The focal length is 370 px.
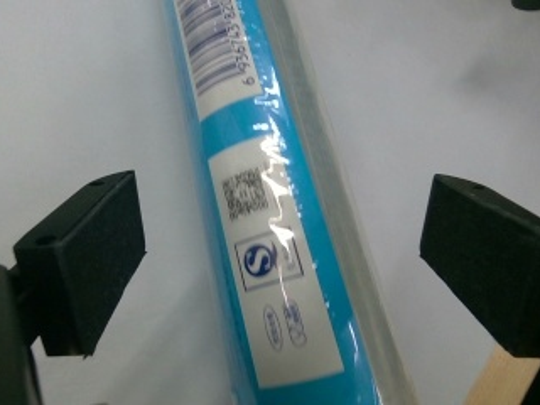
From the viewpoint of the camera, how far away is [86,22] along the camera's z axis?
0.640 feet

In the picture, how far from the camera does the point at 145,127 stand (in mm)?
180

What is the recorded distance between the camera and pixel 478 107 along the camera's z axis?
207 millimetres

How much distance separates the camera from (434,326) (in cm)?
16.8

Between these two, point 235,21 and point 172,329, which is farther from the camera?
point 172,329

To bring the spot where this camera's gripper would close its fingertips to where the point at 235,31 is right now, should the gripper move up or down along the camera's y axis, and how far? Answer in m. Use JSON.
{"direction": "up", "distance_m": 0.065}

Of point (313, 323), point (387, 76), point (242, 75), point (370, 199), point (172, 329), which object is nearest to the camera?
point (313, 323)

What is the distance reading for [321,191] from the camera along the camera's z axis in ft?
0.397

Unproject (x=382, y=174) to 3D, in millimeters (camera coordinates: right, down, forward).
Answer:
(56, -14, 186)

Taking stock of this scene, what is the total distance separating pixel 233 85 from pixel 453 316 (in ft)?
0.463

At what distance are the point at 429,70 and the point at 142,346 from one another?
20.7 centimetres

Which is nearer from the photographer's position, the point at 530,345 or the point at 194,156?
the point at 530,345

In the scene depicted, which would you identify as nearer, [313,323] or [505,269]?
[505,269]

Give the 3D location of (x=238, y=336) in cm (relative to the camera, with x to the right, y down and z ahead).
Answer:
(-1.0, 4.2, 11.5)

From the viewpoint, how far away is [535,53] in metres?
0.223

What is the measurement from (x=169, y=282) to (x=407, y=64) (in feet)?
0.571

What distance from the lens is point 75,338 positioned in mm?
71

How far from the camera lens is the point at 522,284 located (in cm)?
7.2

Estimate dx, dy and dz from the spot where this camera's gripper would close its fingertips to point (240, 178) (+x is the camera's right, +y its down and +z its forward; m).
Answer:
(-0.016, -0.010, 0.010)

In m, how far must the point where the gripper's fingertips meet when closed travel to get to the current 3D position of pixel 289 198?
0.007

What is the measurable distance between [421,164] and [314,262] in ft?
0.357

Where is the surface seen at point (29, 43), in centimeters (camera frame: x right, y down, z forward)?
(-12.7, -8.4, 18.8)

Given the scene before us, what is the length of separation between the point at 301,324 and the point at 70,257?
0.218ft

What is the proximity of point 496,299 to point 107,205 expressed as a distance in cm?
8.7

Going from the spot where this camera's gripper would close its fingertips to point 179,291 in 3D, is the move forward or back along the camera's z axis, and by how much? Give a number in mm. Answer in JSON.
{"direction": "forward", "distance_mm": 51}

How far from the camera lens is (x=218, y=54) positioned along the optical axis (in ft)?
0.439

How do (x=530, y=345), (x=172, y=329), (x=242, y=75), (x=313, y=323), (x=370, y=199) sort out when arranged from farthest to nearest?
(x=370, y=199) → (x=172, y=329) → (x=242, y=75) → (x=313, y=323) → (x=530, y=345)
